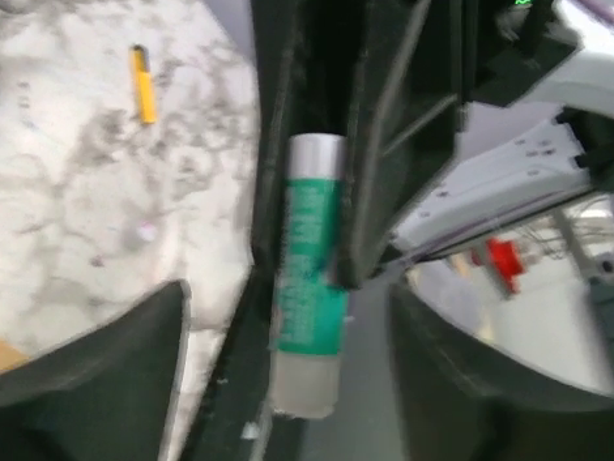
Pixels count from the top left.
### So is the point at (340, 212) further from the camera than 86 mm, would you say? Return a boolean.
True

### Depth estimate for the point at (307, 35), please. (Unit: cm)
The depth is 15.5 cm.

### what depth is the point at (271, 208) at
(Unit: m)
0.142 m or so.

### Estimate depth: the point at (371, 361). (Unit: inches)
It's 28.1 in away.

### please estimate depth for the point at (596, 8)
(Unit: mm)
About 325 mm.

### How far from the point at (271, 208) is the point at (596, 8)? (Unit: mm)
Around 302 mm, point to point.

